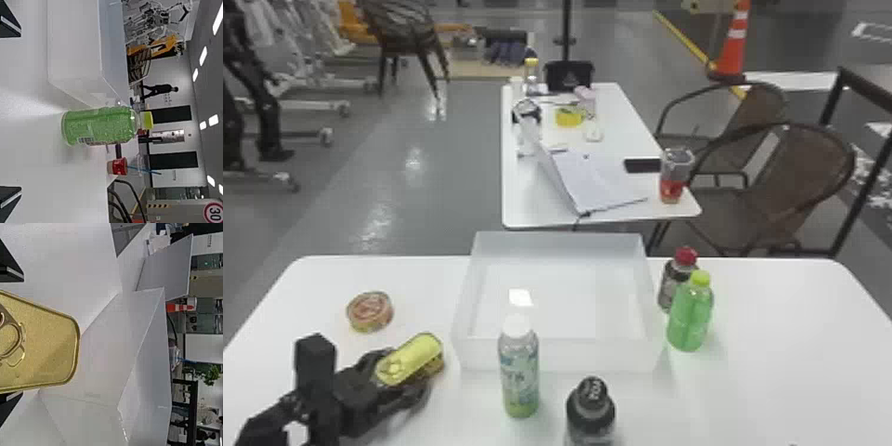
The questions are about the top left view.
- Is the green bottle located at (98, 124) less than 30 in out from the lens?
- yes
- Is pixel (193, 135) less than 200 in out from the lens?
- no
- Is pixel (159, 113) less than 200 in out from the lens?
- no
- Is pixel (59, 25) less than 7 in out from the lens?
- no
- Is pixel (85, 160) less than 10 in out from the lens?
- no
